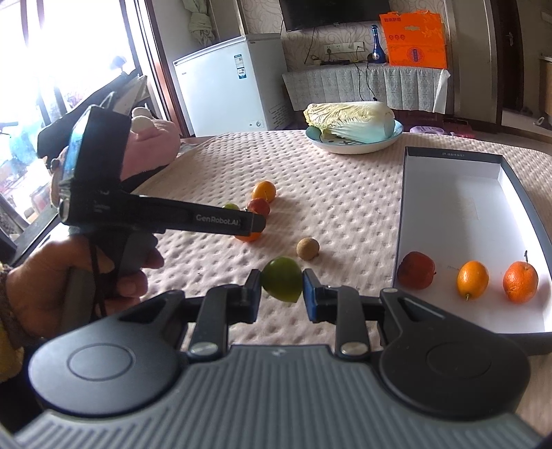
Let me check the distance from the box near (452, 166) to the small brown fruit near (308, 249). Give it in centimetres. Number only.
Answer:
27.0
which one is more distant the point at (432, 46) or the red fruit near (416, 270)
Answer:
point at (432, 46)
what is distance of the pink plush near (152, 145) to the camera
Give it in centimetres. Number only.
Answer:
54.6
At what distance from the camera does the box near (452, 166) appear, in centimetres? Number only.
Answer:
32.8
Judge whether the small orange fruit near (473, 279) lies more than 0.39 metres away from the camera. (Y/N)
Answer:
N.
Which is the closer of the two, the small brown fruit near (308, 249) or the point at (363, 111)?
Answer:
small brown fruit near (308, 249)
